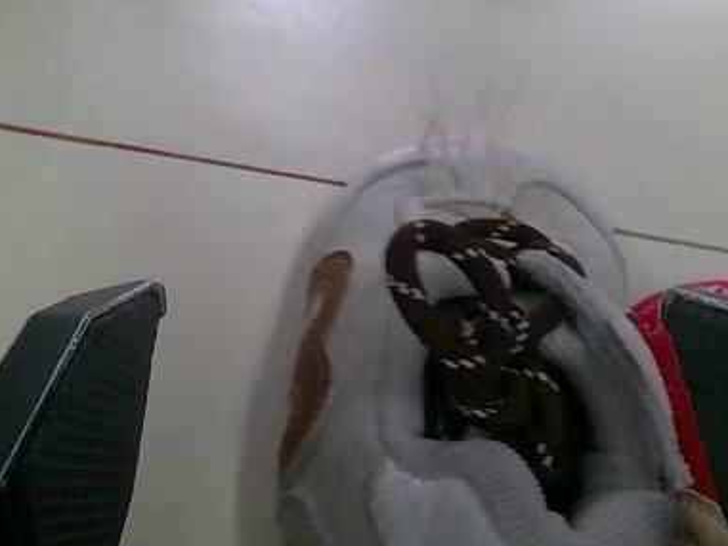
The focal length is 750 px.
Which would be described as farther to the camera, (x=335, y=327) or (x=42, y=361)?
(x=335, y=327)

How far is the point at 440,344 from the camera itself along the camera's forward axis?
0.123m

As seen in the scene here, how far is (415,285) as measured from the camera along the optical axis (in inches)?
5.09

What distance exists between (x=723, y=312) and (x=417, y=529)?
0.148 feet

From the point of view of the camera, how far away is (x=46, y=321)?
77 millimetres

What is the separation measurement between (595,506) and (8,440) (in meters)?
0.076

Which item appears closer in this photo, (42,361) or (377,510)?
(42,361)

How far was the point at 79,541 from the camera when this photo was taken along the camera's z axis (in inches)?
2.71

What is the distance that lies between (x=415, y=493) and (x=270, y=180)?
6.72 inches

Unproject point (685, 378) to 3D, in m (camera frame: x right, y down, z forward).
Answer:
(0.040, 0.013, 0.095)

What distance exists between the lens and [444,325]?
0.125 metres

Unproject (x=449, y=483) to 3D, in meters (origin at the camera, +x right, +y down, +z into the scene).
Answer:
(0.011, 0.027, 0.098)

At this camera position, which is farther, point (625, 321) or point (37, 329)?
point (625, 321)

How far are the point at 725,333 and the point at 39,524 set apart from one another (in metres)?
0.075

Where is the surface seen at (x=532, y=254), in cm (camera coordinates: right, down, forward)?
(3.1, -0.3, 14.0)

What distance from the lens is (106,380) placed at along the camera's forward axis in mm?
78

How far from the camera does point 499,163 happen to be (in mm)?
177

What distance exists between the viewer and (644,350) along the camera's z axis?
12.5 cm

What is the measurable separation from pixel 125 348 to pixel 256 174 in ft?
0.571

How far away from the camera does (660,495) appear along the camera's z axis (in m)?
0.106
